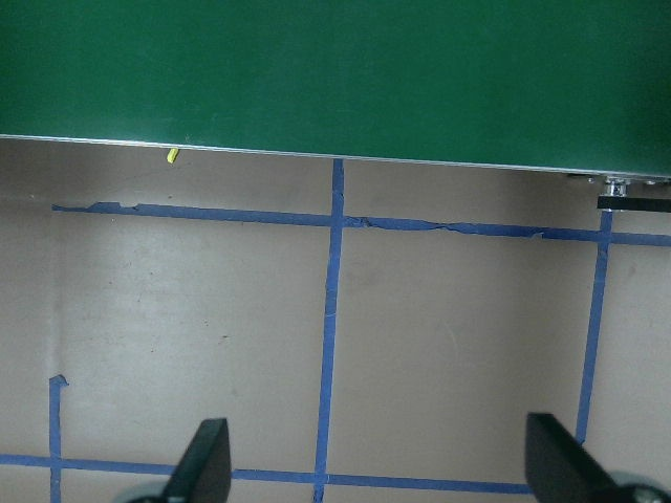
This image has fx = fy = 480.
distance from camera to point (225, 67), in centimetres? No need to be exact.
35 centimetres
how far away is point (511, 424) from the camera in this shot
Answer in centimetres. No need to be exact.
45 centimetres
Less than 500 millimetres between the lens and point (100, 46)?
Yes
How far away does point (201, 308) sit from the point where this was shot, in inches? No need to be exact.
17 inches
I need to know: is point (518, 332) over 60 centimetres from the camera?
No
